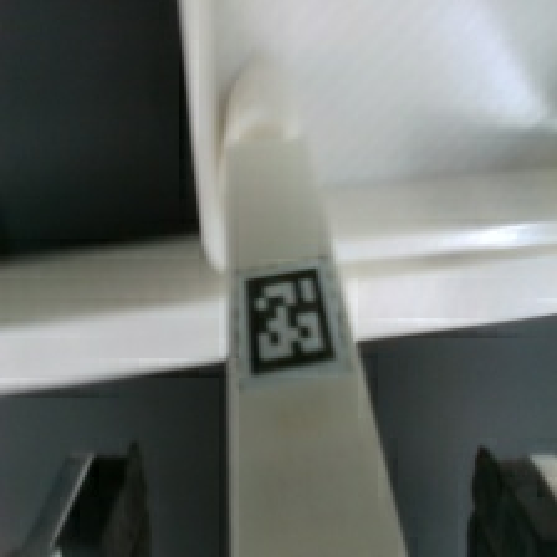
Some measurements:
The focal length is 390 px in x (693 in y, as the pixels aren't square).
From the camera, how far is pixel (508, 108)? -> 0.181 m
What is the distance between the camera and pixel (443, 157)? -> 0.187 m
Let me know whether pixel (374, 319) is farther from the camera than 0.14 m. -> yes
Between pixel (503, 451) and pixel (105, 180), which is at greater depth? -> pixel (503, 451)
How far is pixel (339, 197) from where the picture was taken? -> 0.189 m
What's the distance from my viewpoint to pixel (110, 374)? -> 0.180 m
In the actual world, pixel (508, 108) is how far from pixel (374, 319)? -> 0.082 m
